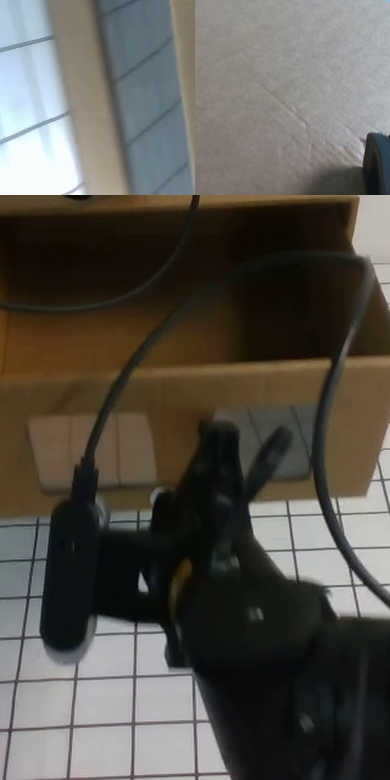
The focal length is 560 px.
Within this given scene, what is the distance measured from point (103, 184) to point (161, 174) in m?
0.040

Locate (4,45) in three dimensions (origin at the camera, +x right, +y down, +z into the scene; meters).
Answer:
(-0.053, -0.030, 0.317)

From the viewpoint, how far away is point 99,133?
13.81 inches

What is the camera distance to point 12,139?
31.6 centimetres

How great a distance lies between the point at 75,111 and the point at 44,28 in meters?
0.056

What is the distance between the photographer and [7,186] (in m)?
0.308

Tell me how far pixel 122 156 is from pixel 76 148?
3.3cm

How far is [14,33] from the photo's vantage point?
0.326 meters

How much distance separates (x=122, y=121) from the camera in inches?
13.45

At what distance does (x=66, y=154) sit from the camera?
35.8 centimetres

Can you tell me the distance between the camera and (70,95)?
35.4 centimetres

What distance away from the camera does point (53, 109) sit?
1.150 ft

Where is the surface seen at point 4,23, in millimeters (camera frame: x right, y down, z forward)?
(-53, -42, 320)

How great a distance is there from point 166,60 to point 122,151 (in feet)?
0.206

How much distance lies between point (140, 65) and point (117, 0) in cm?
3.9

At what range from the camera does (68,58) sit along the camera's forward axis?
0.348m

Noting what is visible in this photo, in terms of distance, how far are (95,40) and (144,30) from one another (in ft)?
0.099

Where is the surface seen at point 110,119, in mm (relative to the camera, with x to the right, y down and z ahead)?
(8, 13, 345)
